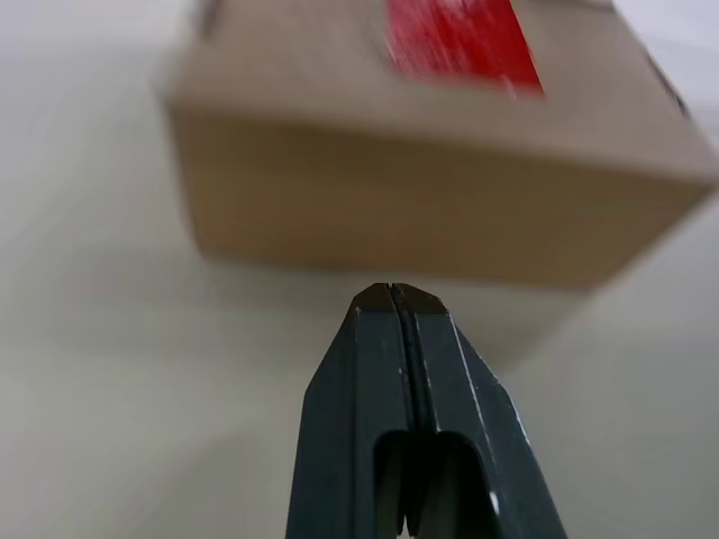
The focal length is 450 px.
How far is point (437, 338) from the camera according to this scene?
0.223 feet

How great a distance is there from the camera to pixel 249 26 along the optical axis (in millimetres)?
116

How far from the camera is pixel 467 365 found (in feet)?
0.21

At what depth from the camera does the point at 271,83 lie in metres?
0.10

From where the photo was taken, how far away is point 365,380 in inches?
2.40

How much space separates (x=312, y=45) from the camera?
0.12 metres

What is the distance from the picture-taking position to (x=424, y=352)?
2.56 inches

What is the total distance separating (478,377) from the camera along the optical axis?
63mm

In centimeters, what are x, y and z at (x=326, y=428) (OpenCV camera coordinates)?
(-0.4, 2.1, 5.8)

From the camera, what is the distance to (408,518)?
0.07 meters

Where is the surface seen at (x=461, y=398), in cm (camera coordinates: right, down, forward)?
(1.4, 1.7, 6.0)
